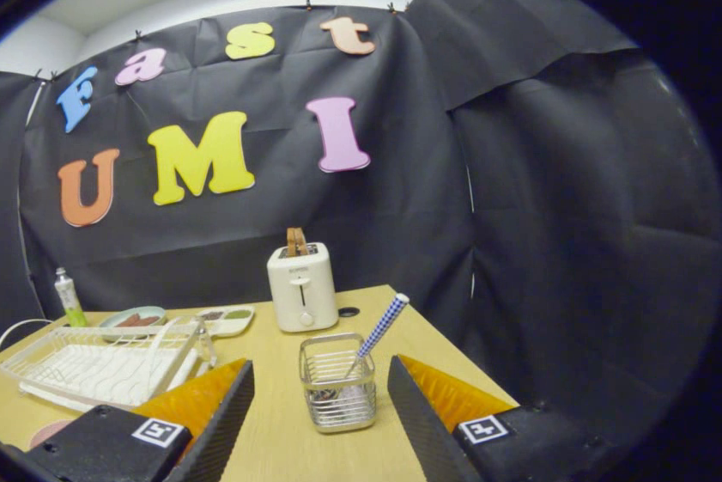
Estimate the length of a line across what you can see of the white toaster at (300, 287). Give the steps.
True size ~ 12.0 cm
Edge pixels: (271, 293), (333, 282)
Size in pixels = sqrt((333 - 271)**2 + (293 - 282)**2) = 63 px
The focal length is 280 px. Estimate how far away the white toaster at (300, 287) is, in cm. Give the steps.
Depth = focal length * true size / size in pixels = 280 * 12.0 / 63 = 53.3 cm
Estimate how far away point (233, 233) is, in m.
0.81
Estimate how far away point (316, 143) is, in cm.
80.8
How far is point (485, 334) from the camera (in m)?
0.80
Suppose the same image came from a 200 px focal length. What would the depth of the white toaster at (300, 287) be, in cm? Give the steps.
Depth = focal length * true size / size in pixels = 200 * 12.0 / 63 = 38.1 cm
